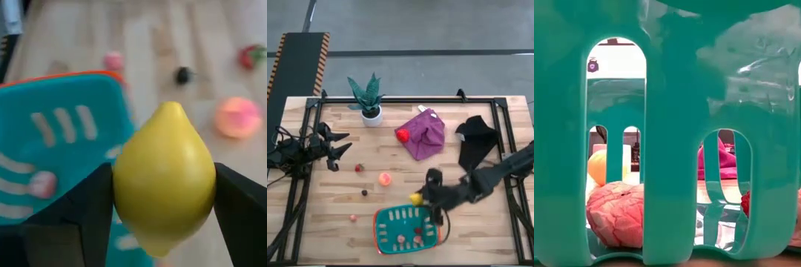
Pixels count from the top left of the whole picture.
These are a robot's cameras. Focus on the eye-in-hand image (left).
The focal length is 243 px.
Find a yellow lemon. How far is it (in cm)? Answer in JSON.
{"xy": [163, 187], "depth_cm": 8.6}
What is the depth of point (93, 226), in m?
0.075
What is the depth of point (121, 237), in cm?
24.6
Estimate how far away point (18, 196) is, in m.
0.263
